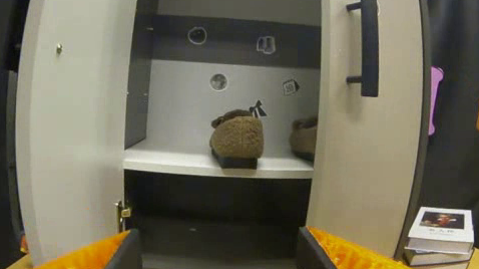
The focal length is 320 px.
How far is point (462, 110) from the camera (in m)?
0.978
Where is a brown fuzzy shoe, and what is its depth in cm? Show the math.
Position in the image: (240, 130)
Endpoints: (210, 139), (263, 139)
Span in the image = 263 − 210 = 53 px
Actual span ≈ 7.7 cm
Distance = focal length × actual span ÷ span in the image = 320 × 7.7 ÷ 53 = 46.5 cm
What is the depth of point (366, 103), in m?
0.327
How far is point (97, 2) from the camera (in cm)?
30.7
